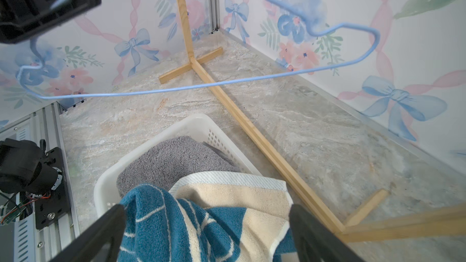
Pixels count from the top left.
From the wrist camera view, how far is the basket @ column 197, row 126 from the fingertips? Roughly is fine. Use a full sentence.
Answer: The straight-line distance between the gripper tips and the basket @ column 197, row 126 is 302 mm.
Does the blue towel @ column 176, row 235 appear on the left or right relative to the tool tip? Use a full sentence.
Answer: To bring the tool in line with the blue towel @ column 176, row 235, nudge it left.
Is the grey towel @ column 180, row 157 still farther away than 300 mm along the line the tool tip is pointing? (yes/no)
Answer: No.
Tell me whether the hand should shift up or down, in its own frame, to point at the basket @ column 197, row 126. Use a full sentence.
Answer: In the end effector's frame, pointing straight at the basket @ column 197, row 126 requires the gripper to move down.
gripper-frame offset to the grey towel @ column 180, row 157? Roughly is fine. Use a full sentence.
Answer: The TCP reaches the grey towel @ column 180, row 157 after a tool-frame translation of 51 mm left, 97 mm down and 163 mm forward.
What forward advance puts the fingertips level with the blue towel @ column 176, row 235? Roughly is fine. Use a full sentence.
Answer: Moving straight along its axis, the tool tip reaches the level of the blue towel @ column 176, row 235 after 55 mm.
